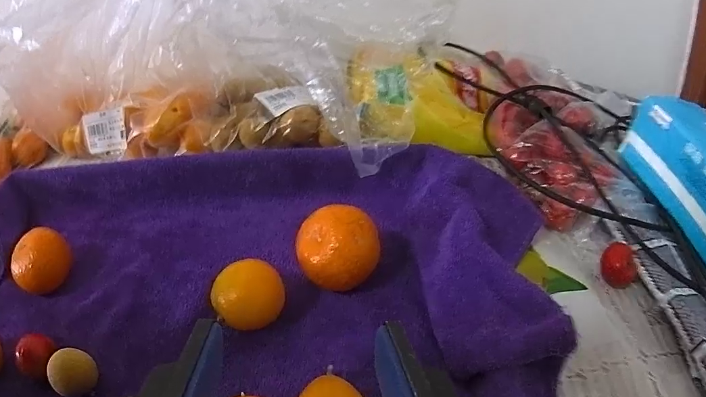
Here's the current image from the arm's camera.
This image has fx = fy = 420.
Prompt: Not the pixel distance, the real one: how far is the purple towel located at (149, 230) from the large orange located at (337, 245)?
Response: roughly 5.3 inches

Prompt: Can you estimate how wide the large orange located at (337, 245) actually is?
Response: roughly 1.6 inches

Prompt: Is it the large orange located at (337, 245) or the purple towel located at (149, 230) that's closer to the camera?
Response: the large orange

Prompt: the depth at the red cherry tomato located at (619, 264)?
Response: roughly 7.5 inches

